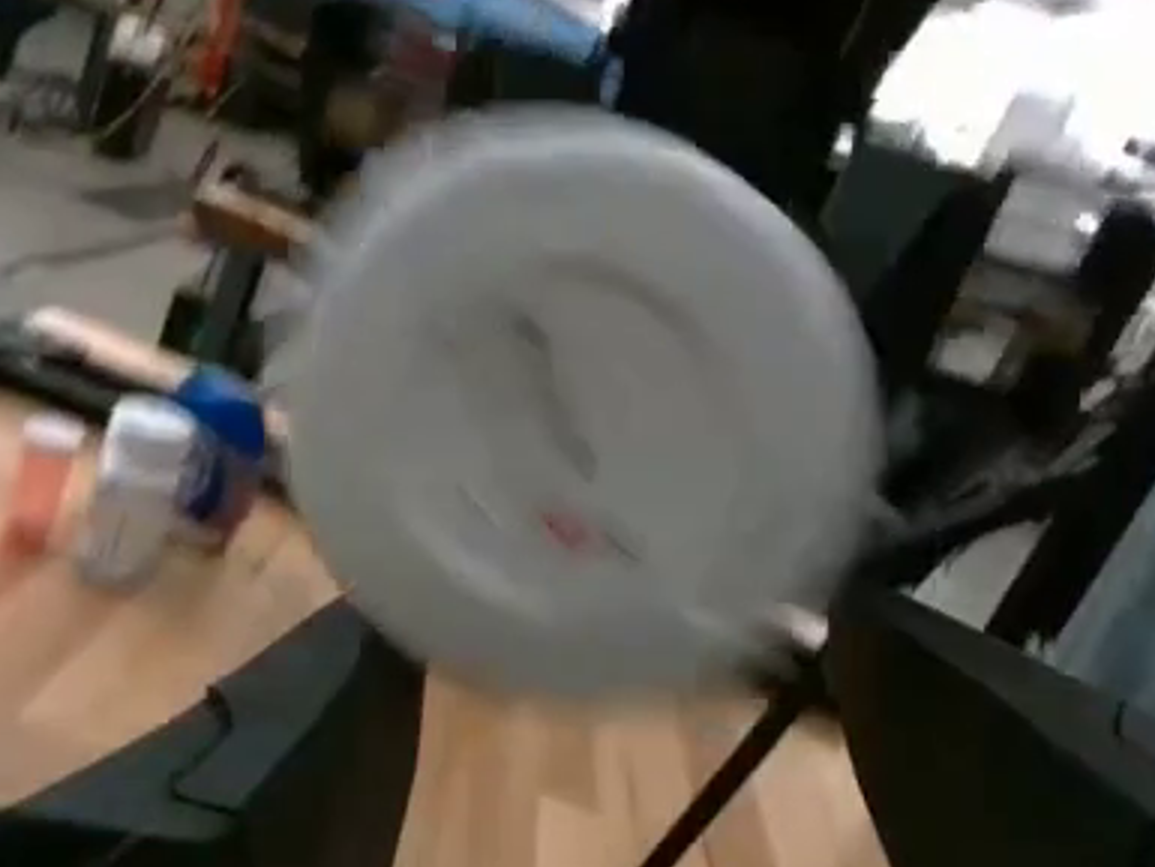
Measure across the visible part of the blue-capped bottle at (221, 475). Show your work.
Actual size ≈ 9.8 cm
Opposite edges: (219, 373), (223, 546)
Apparent size = √((223 - 219)² + (546 - 373)²) = 173 px
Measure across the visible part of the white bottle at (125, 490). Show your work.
Actual size ≈ 3.8 cm
Opposite edges: (94, 483), (175, 502)
Apparent size = √((175 - 94)² + (502 - 483)²) = 83 px
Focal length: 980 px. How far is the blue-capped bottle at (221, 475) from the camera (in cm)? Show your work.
Depth = focal length × actual size / apparent size = 980 × 9.8 / 173 = 55.5 cm
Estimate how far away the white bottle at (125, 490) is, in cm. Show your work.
Depth = focal length × actual size / apparent size = 980 × 3.8 / 83 = 44.9 cm
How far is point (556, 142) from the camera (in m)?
0.076
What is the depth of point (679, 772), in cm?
53.3
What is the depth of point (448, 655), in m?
0.083
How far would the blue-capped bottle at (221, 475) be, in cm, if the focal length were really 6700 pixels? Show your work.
Depth = focal length × actual size / apparent size = 6700 × 9.8 / 173 = 379.5 cm
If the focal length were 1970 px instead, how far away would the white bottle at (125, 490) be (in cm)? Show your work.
Depth = focal length × actual size / apparent size = 1970 × 3.8 / 83 = 90.2 cm
